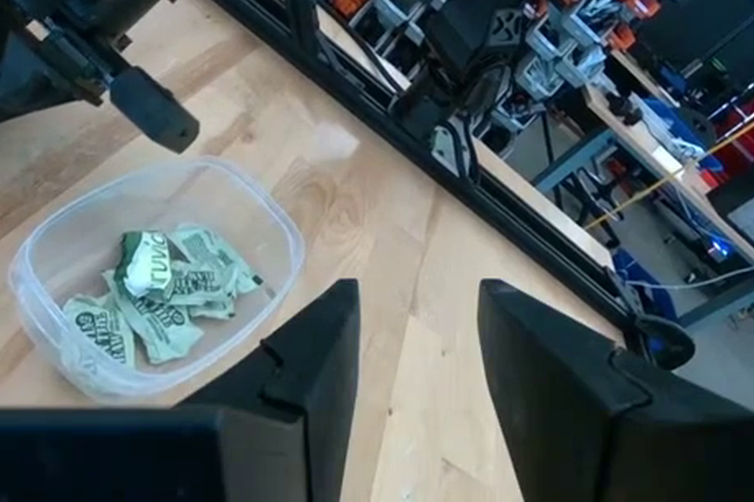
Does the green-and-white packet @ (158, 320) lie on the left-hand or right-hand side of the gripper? I'd say left.
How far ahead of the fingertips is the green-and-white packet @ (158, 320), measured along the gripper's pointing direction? Looks like 0.137m.
